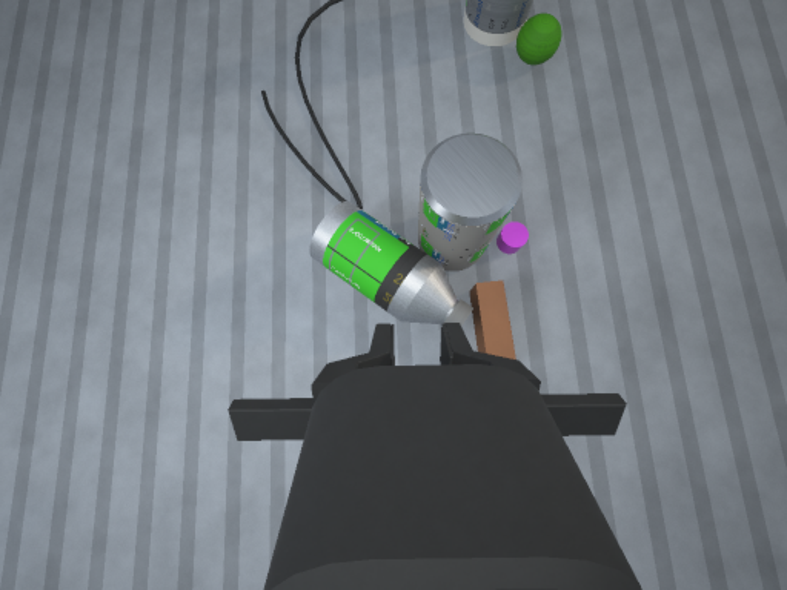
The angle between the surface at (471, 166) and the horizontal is 0 deg.
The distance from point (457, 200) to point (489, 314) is 4.4 in.
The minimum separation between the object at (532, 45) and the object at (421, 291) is 9.1 in.
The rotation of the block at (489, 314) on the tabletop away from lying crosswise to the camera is 84 deg.
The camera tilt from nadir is 11 deg.
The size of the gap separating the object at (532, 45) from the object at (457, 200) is 6.6 in.
